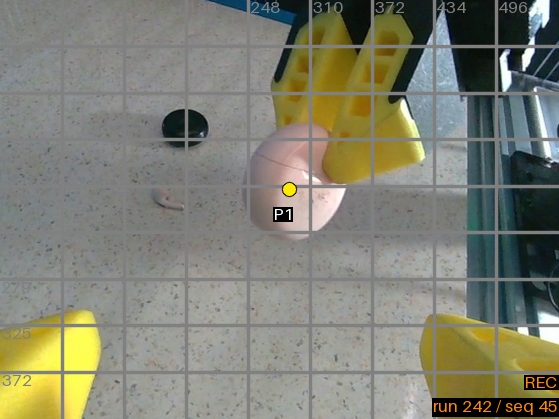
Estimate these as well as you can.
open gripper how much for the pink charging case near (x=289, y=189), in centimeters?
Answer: 3.3
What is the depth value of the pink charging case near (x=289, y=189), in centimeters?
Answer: 14.7
